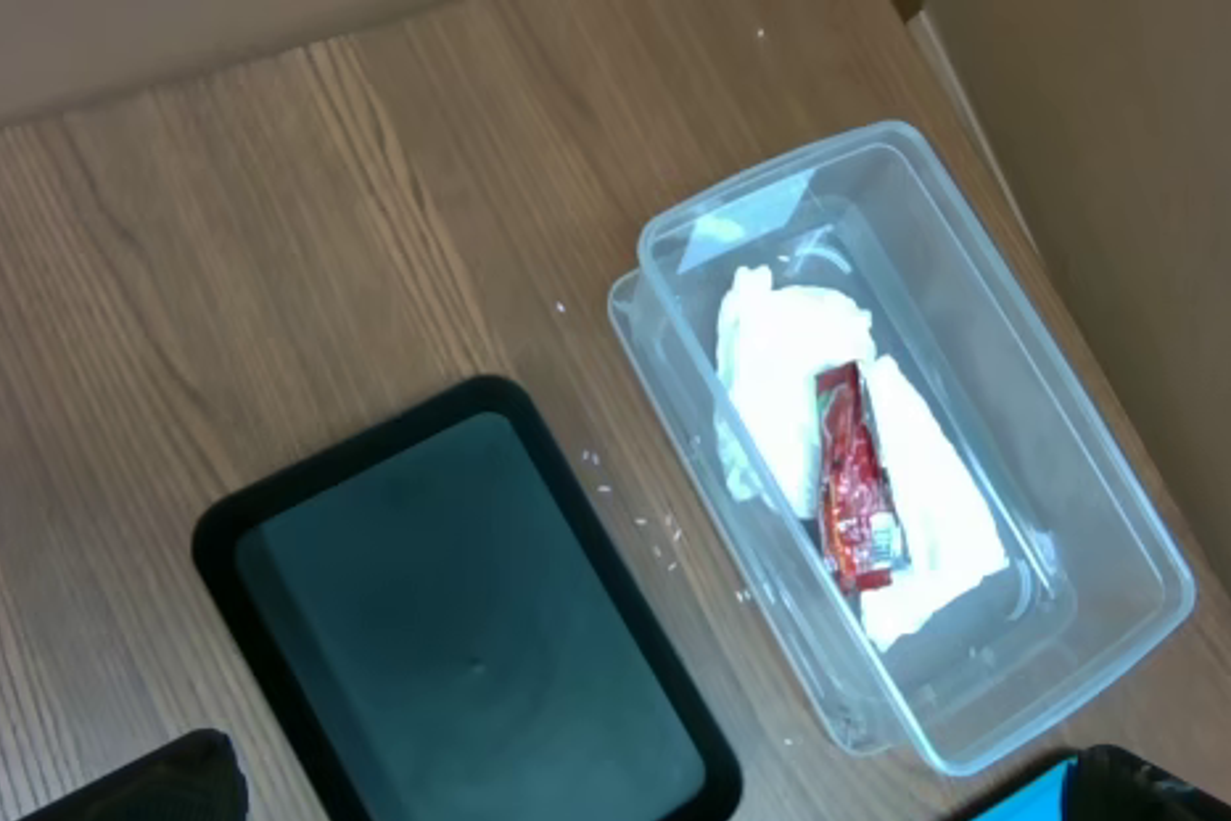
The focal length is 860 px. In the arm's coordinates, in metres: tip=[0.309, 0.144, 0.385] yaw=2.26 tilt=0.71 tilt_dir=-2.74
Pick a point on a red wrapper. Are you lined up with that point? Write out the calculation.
Red wrapper: pixel (862, 542)
Going straight down, the gripper lands at: (483, 690)
Error right in the picture ≈ 0.209 m
Error up in the picture ≈ 0.086 m
Picture right, in the arm's axes = (cos(yaw), sin(yaw)) = (cos(2.26), sin(2.26)) = (-0.636, 0.772)
Picture up, in the arm's axes = (-sin(yaw), cos(yaw)) = (-0.772, -0.636)
Move = error right × picture right + error up × picture up = 0.209 × (-0.636, 0.772) + 0.086 × (-0.772, -0.636) = (-0.199, 0.107) m
Target = tip + move = (0.309, 0.144) + (-0.199, 0.107) = (0.110, 0.251) m
Distance to move = √((-0.199)² + 0.107²) = 0.226 m
Lined up (within 0.02 m)? 0.226 ≥ 0.02, so no
